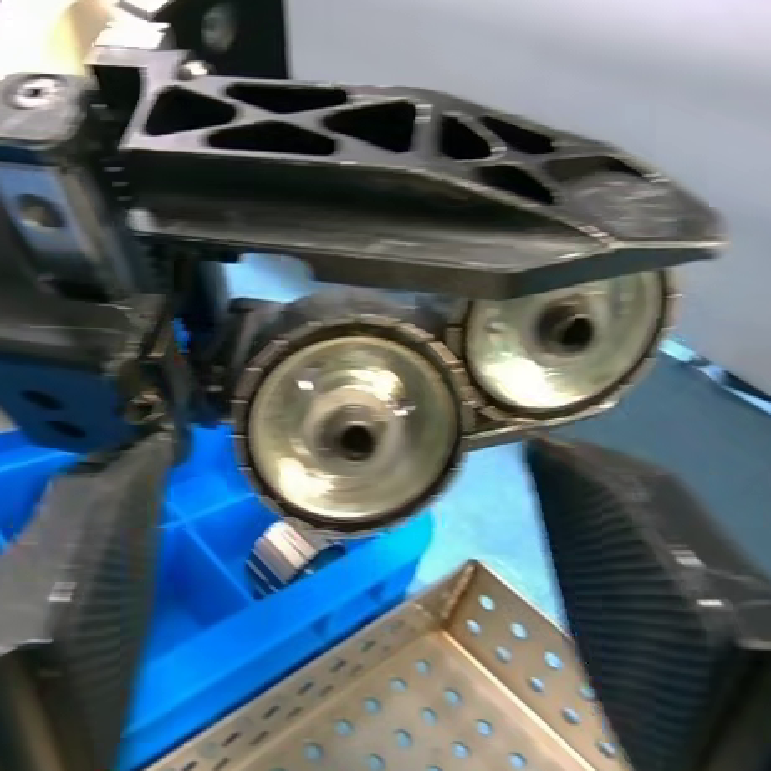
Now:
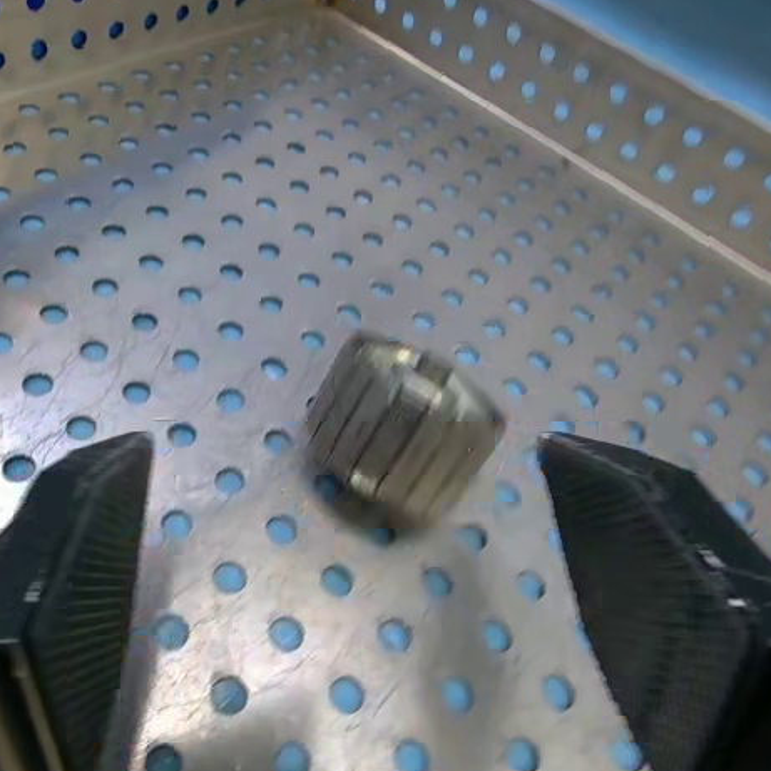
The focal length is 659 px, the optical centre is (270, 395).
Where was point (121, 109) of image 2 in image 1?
out of view
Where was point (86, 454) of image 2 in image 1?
on the gripper
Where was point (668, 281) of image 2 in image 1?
out of view
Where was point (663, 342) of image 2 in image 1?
out of view
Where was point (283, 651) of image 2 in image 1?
out of view
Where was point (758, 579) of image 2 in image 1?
on the gripper
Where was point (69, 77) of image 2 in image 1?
out of view
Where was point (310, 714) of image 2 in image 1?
out of view
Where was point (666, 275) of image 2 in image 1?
out of view
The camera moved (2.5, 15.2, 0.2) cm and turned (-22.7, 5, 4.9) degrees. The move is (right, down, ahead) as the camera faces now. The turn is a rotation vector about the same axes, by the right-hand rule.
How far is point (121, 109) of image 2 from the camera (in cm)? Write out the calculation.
In image 1: out of view, so can't triangulate
Depth ≈ 20.8 cm
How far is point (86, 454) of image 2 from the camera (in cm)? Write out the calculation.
In image 1: it moves with the camera, so can't triangulate
Depth ≈ 9.3 cm
